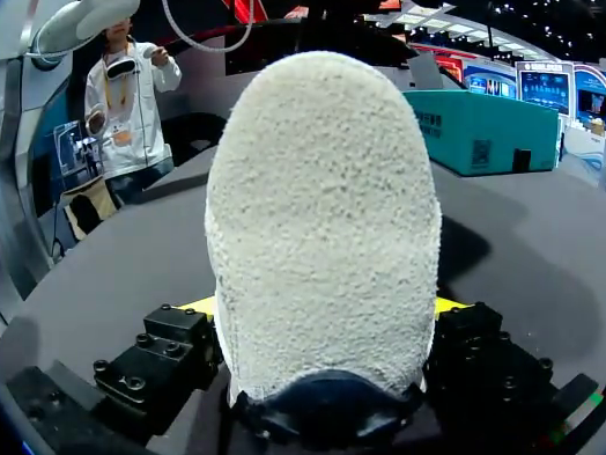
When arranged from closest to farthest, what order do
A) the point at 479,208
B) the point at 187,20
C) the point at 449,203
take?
the point at 479,208 → the point at 449,203 → the point at 187,20

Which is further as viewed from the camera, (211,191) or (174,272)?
(174,272)

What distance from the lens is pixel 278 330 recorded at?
0.192ft

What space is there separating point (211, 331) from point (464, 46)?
691.0 centimetres

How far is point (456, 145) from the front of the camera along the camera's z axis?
33.3 centimetres

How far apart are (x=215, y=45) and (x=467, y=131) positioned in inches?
108.84

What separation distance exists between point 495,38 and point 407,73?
16.426 ft

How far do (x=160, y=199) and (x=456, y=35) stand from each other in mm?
6846

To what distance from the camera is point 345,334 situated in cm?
5.7

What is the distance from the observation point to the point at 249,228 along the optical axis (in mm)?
60

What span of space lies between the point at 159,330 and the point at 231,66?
9.231 ft

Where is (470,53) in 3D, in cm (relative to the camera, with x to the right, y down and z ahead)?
(400.3, -415.7, 377.7)

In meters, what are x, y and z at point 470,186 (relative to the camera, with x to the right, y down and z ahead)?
(0.243, -0.055, 0.294)

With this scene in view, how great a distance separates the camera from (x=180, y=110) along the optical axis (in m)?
2.28

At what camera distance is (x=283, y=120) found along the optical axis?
5.5 centimetres

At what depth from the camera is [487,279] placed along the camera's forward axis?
0.14 meters

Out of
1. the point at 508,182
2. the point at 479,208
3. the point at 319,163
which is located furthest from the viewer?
the point at 508,182

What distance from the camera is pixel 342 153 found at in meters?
0.05

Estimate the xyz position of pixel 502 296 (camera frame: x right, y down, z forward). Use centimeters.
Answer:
(13.6, 5.2, 12.3)

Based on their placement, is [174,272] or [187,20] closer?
[174,272]

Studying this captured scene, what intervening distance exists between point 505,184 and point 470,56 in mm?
6491

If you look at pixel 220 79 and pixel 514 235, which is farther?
pixel 220 79

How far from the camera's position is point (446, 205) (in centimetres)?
25.4
